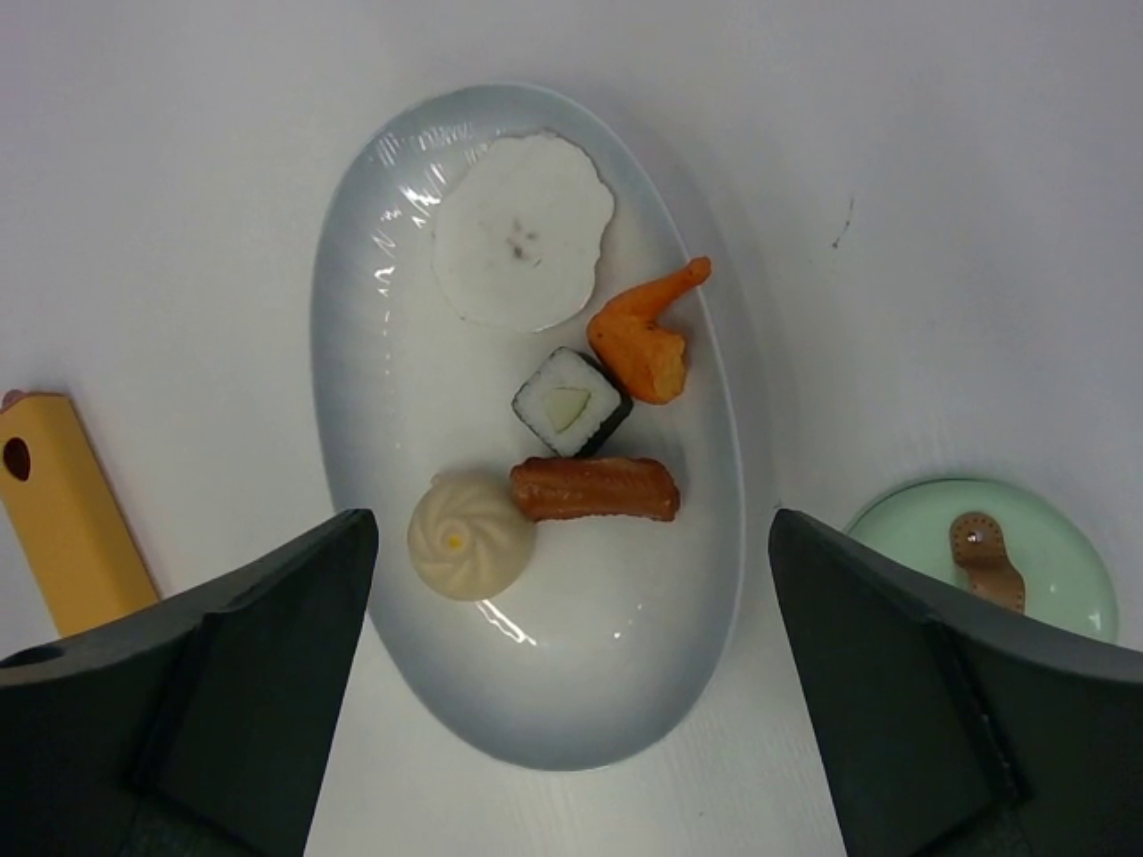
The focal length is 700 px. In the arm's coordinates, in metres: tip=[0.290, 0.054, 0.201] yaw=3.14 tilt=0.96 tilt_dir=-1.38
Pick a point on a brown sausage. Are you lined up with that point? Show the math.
Brown sausage: at (554, 490)
Spot straight below the gripper: (671, 501)
Offset right in the picture ≈ -0.052 m
Offset up in the picture ≈ 0.006 m
Picture right, in the arm's axes = (cos(yaw), sin(yaw)) = (cos(3.14), sin(3.14)) = (-1.000, 0.002)
Picture up, in the arm's axes = (-sin(yaw), cos(yaw)) = (-0.002, -1.000)
Move = offset right × picture right + offset up × picture up = -0.052 × (-1.000, 0.002) + 0.006 × (-0.002, -1.000) = (0.052, -0.006) m
Target = tip + move = (0.290, 0.054) + (0.052, -0.006) = (0.342, 0.048) m
Distance to move = √(0.052² + (-0.006)²) = 0.052 m
Lined up (within 0.02 m)? 0.052 ≥ 0.02, so no
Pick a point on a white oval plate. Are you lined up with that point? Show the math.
White oval plate: at (565, 673)
Spot straight below the gripper: (671, 501)
Offset right in the picture ≈ -0.055 m
Offset up in the picture ≈ -0.082 m
Picture right, in the arm's axes = (cos(yaw), sin(yaw)) = (cos(3.14), sin(3.14)) = (-1.000, 0.002)
Picture up, in the arm's axes = (-sin(yaw), cos(yaw)) = (-0.002, -1.000)
Move = offset right × picture right + offset up × picture up = -0.055 × (-1.000, 0.002) + (-0.082) × (-0.002, -1.000) = (0.055, 0.082) m
Target = tip + move = (0.290, 0.054) + (0.055, 0.082) = (0.345, 0.136) m
Distance to move = √(0.055² + 0.082²) = 0.099 m
Lined up (within 0.02 m)? 0.099 ≥ 0.02, so no
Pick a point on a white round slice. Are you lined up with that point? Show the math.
White round slice: at (522, 224)
Spot straight below the gripper: (671, 501)
Offset right in the picture ≈ -0.068 m
Offset up in the picture ≈ 0.131 m
Picture right, in the arm's axes = (cos(yaw), sin(yaw)) = (cos(3.14), sin(3.14)) = (-1.000, 0.002)
Picture up, in the arm's axes = (-sin(yaw), cos(yaw)) = (-0.002, -1.000)
Move = offset right × picture right + offset up × picture up = -0.068 × (-1.000, 0.002) + 0.131 × (-0.002, -1.000) = (0.068, -0.131) m
Target = tip + move = (0.290, 0.054) + (0.068, -0.131) = (0.358, -0.077) m
Distance to move = √(0.068² + (-0.131)²) = 0.148 m
Lined up (within 0.02 m)? 0.148 ≥ 0.02, so no
